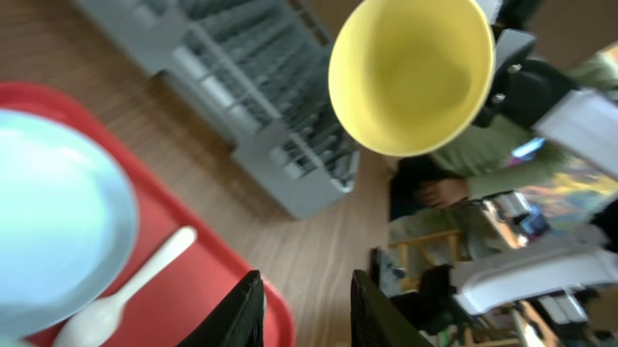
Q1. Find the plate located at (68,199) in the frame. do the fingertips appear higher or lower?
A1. The fingertips are lower in the frame.

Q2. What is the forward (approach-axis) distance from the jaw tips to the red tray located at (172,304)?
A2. 154 mm forward.

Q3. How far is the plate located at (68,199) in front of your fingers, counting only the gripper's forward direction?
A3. Around 176 mm to go.

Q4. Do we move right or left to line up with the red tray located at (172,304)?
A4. Pretty sure it's left.

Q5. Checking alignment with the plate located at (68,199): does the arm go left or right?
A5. I'd say left.

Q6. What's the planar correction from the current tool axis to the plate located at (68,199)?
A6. Move 222 mm left and 74 mm down.

